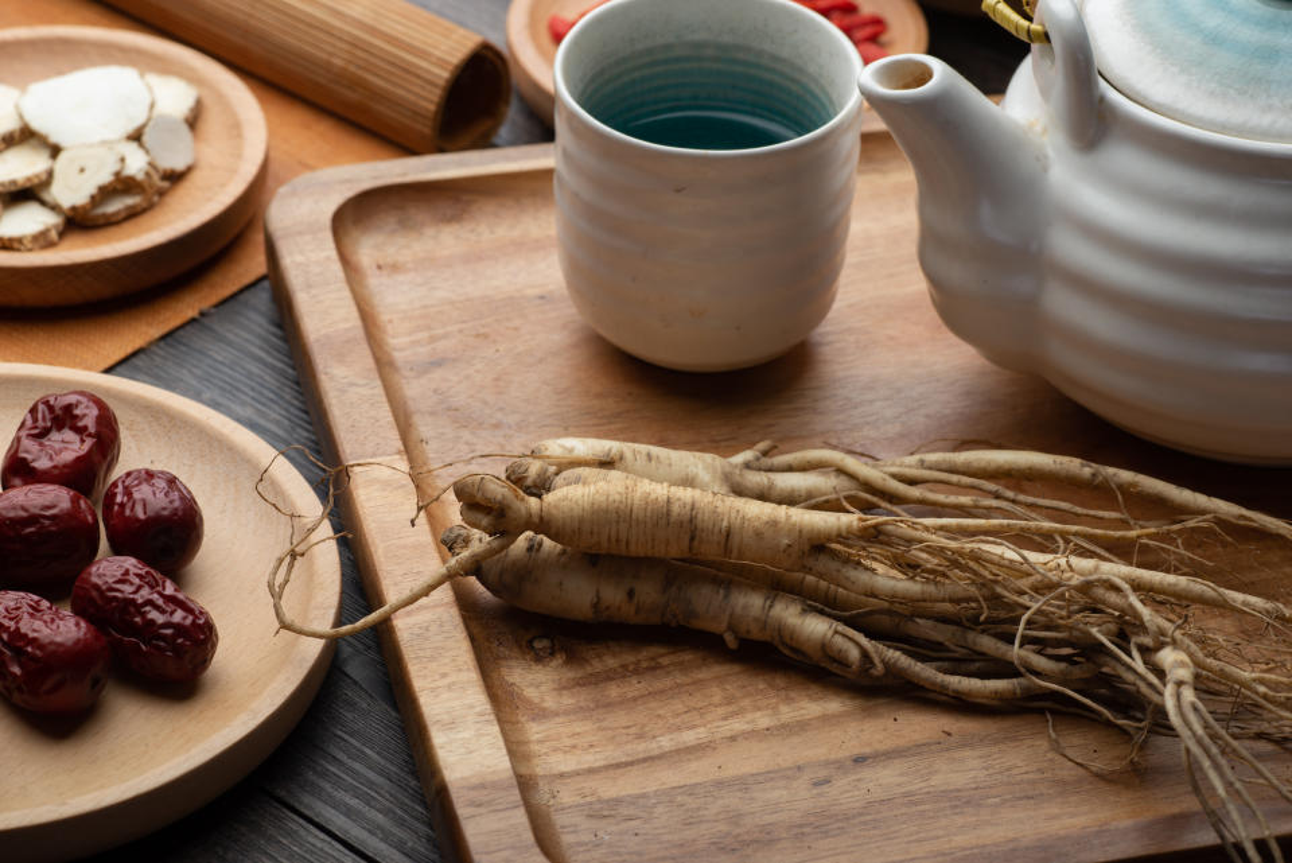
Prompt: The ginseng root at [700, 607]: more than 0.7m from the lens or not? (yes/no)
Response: No

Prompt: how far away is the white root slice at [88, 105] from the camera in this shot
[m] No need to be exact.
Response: 0.59

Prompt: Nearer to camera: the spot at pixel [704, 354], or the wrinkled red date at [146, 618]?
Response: wrinkled red date at [146, 618]

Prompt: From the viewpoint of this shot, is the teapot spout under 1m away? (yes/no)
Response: Yes

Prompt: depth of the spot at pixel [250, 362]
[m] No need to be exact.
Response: 0.55

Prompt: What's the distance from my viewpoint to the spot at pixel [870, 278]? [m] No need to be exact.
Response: 0.56

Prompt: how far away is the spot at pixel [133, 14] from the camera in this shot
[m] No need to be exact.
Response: 0.66

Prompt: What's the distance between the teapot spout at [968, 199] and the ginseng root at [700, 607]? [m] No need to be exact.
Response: 0.11

